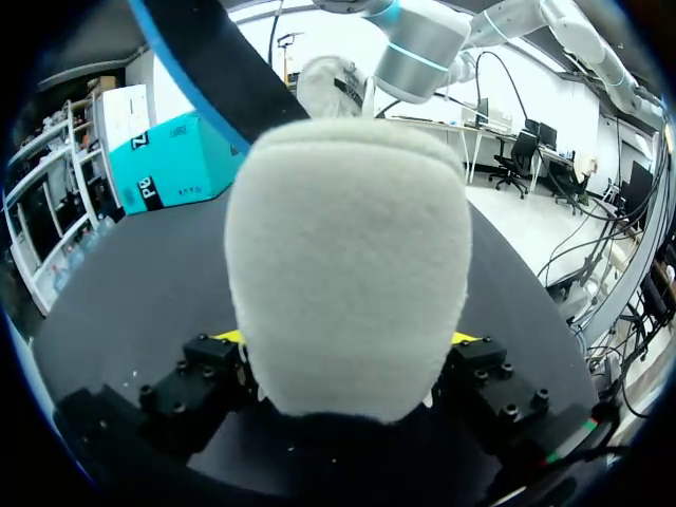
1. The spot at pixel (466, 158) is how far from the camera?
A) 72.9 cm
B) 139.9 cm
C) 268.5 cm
C) 268.5 cm
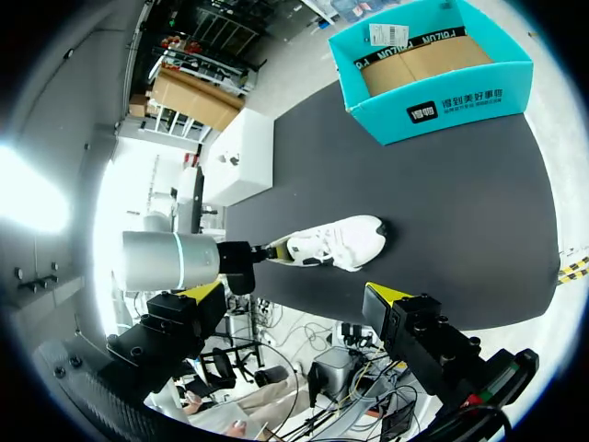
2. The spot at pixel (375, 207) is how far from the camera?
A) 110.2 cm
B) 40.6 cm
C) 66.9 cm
B) 40.6 cm
